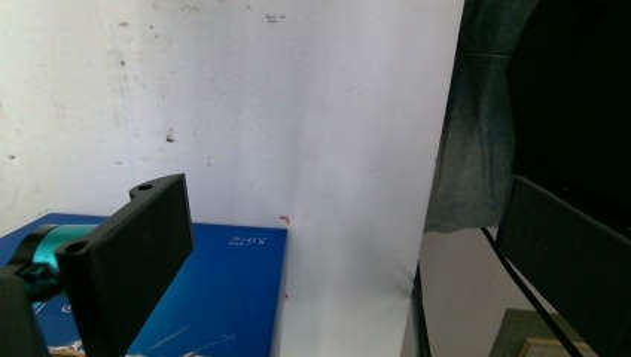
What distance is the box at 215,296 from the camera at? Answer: ~0.233 m
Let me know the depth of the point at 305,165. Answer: ~0.316 m
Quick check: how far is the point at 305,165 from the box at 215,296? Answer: ~0.143 m
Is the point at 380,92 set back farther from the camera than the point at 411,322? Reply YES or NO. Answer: NO
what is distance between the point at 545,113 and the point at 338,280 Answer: ~0.273 m
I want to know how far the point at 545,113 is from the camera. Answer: ~0.320 m
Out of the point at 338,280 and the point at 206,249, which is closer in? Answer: the point at 206,249
